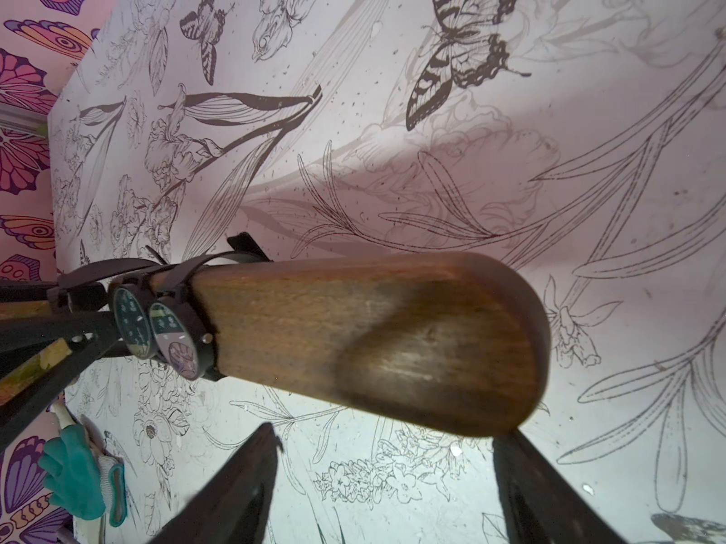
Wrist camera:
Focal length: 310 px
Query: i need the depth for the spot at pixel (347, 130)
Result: 205 millimetres
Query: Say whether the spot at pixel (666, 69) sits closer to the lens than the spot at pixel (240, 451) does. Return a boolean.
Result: False
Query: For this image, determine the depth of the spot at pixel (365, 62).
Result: 196 millimetres
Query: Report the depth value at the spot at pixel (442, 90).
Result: 166 millimetres
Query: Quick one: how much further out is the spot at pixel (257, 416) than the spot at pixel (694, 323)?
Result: 156 millimetres
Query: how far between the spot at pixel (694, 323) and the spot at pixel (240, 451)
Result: 164 millimetres
